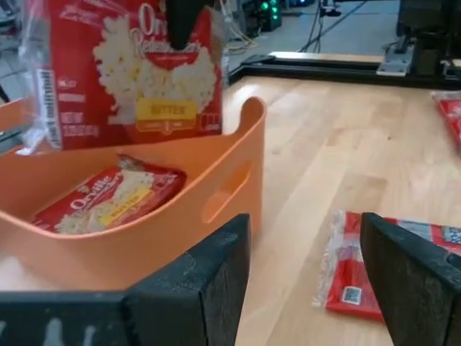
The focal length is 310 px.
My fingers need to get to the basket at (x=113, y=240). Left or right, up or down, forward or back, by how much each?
9.1 cm to the left, then 2.6 cm down, then 3.5 cm forward.

